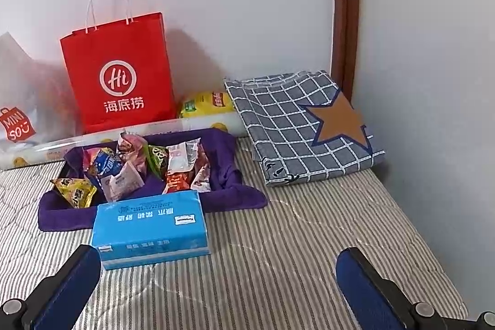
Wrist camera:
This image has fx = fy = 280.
To pick up the blue tissue pack, how wide is it across in inches? Use a full sentence. In reality, the blue tissue pack is 3.7 inches wide.
Please report the distance between the lens and the purple cloth-lined tray. (Unit: inches) Use a full sentence. The distance from the camera to the purple cloth-lined tray is 16.1 inches.
What is the depth value of the blue tissue pack in inches? Use a full sentence. The blue tissue pack sits 13.7 inches from the camera.
